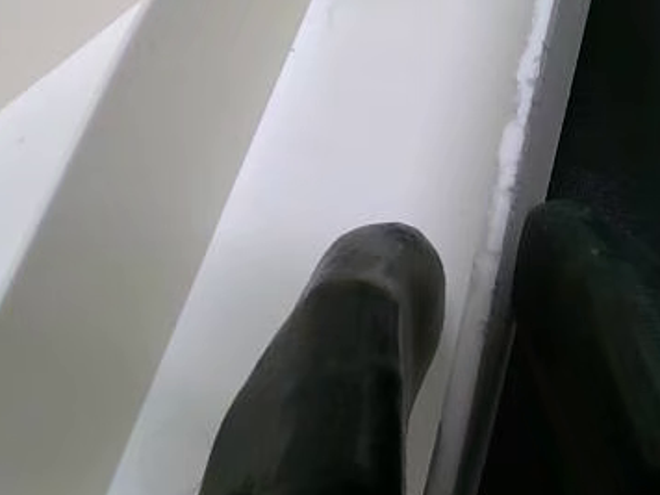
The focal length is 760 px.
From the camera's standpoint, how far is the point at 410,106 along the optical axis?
160mm

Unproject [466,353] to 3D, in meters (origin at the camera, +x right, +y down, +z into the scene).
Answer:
(0.016, 0.012, 0.085)

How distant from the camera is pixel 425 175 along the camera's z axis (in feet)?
0.49

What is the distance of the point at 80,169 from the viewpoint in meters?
0.13

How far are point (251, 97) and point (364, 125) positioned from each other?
26 millimetres

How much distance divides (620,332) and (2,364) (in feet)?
0.29

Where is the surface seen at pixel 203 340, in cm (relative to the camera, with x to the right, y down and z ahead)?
(-2.4, 1.7, 14.8)

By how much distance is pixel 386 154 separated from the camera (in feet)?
0.51

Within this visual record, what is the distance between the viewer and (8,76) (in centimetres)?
20.1

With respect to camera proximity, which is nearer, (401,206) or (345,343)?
(345,343)

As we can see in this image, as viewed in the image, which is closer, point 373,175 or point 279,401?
point 279,401

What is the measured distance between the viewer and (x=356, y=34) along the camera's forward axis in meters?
0.17

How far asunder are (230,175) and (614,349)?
4.33 inches

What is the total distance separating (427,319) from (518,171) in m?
0.02

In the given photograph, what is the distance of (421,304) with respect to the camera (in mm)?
84

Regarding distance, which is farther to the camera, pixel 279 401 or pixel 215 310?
pixel 215 310

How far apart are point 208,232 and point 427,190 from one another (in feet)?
0.15

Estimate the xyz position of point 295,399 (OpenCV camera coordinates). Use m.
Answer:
(-0.003, 0.013, 0.066)

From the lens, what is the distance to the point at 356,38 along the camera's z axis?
17.3 cm

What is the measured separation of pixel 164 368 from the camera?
0.484 ft

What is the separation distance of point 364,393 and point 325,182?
0.10 meters
